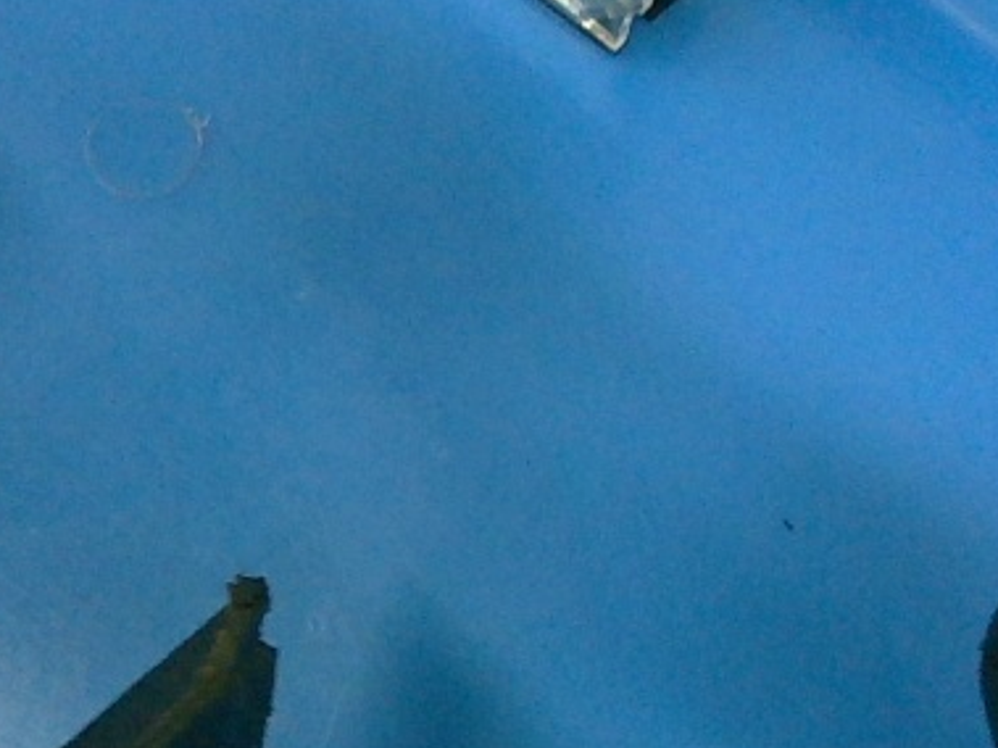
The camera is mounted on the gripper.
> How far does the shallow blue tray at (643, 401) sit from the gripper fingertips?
4.8 centimeters
